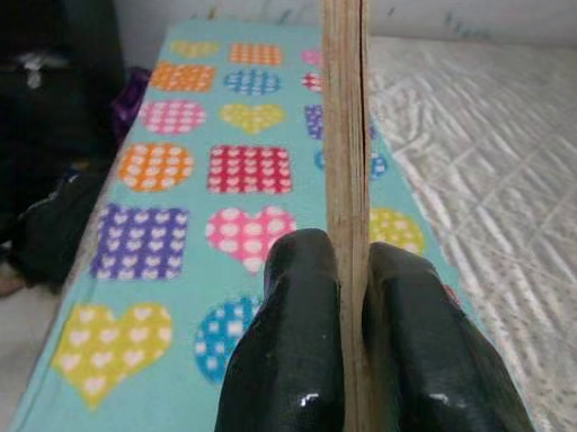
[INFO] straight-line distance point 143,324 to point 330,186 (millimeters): 459
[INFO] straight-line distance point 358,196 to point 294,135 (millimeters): 777
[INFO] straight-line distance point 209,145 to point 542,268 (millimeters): 567
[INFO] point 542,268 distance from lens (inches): 23.7
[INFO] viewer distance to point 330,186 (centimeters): 10.1
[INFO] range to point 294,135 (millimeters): 862
